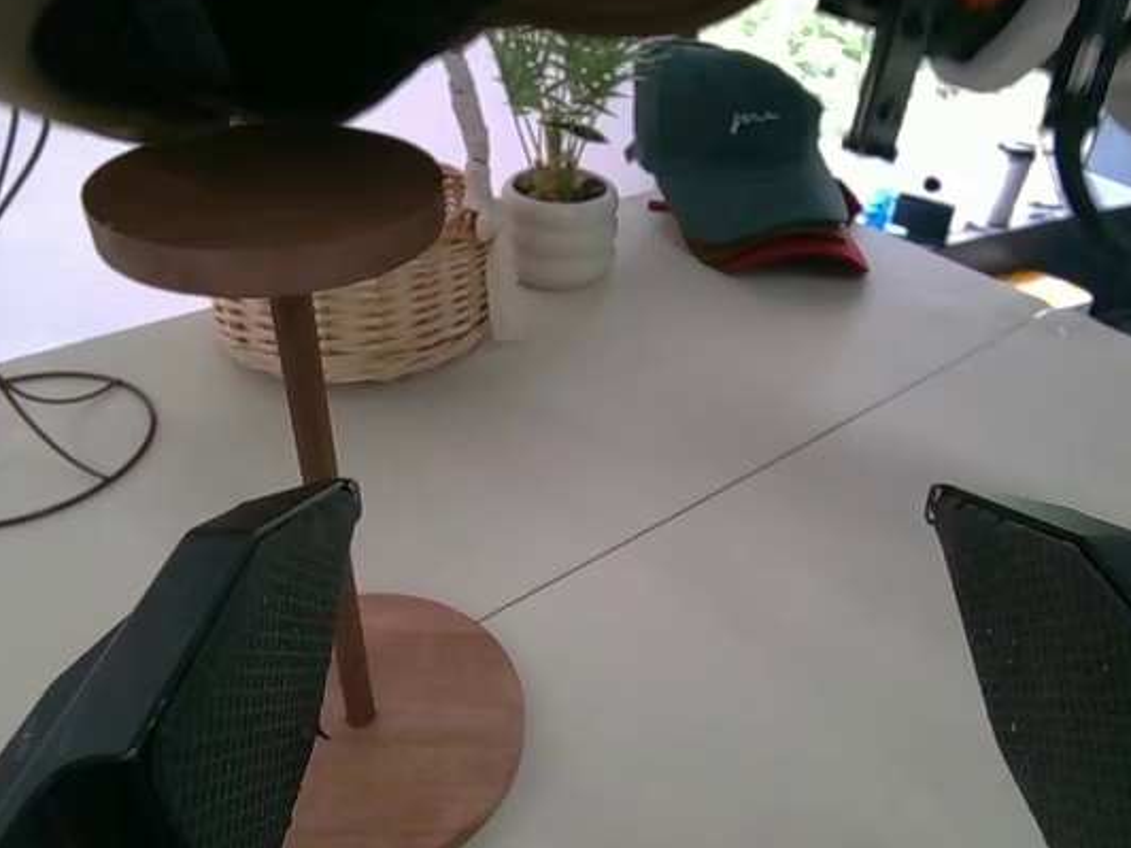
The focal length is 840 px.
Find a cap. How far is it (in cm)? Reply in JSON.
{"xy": [728, 128], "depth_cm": 75.5}
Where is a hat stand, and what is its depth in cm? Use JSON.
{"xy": [415, 730], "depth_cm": 36.3}
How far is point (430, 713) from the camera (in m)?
0.37
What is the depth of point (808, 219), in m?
0.74
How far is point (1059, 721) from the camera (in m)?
0.08
